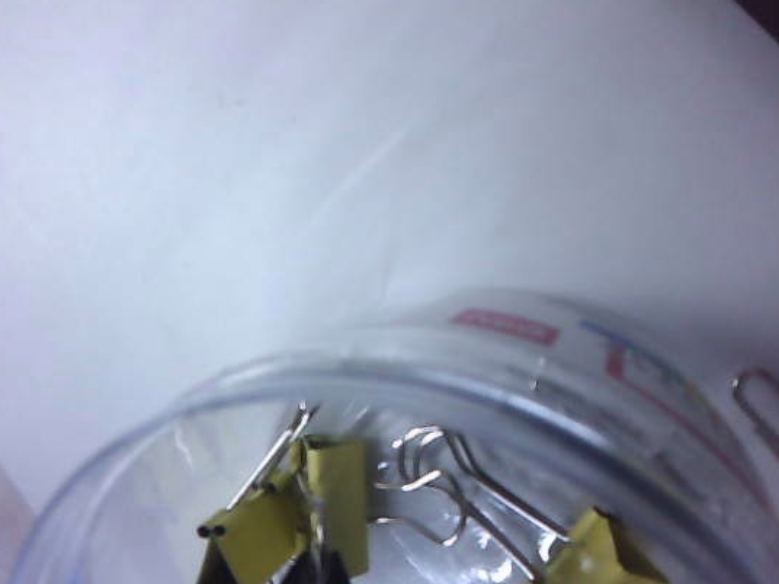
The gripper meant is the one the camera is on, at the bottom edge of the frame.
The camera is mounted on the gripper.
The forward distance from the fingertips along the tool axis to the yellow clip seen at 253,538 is 2.0 centimetres.
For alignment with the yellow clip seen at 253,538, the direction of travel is left.
